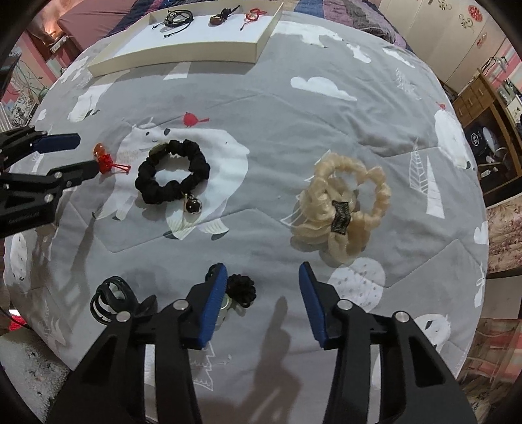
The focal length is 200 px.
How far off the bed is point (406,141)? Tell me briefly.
Relative to the bed, the height of point (406,141) is 0 millimeters.
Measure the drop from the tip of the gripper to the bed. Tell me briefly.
The fingertips are 22 millimeters off the bed.
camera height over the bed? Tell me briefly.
The lens's height over the bed is 156 millimeters.
